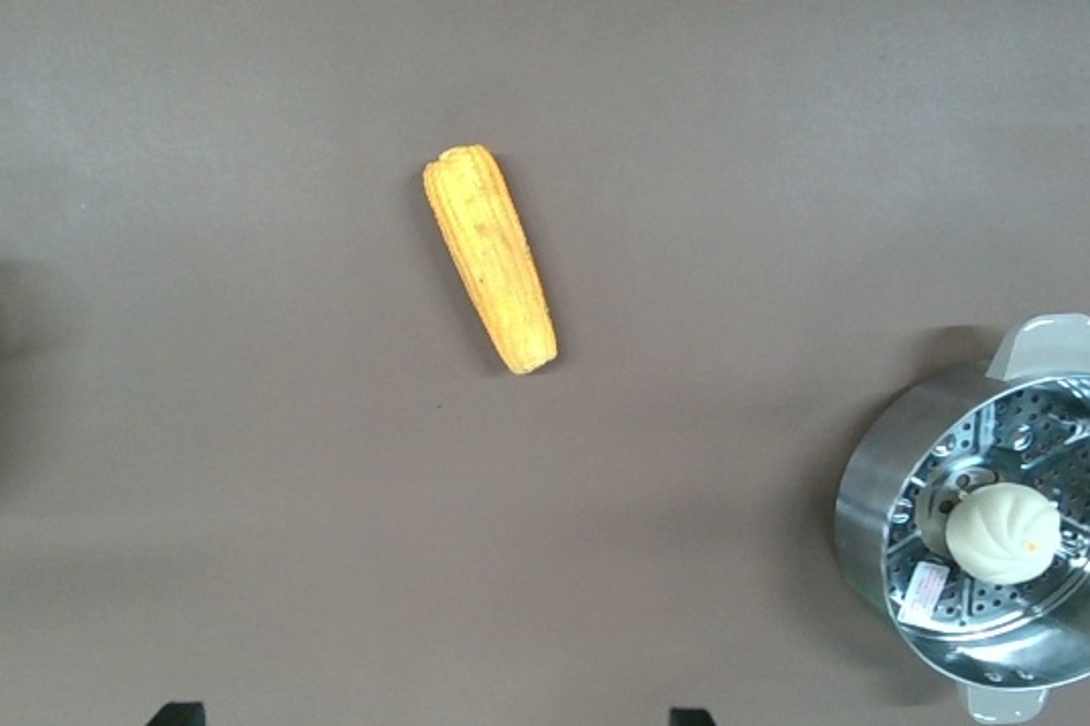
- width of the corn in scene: 4.8cm
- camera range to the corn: 50.2cm
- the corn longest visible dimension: 15.2cm
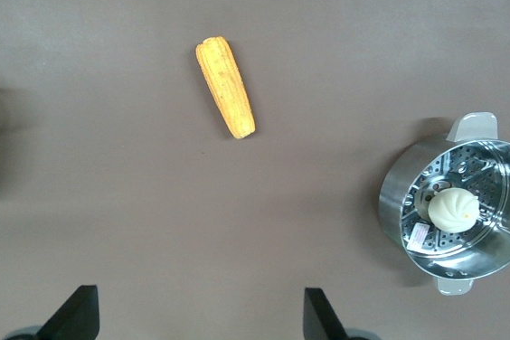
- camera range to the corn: 50.2cm
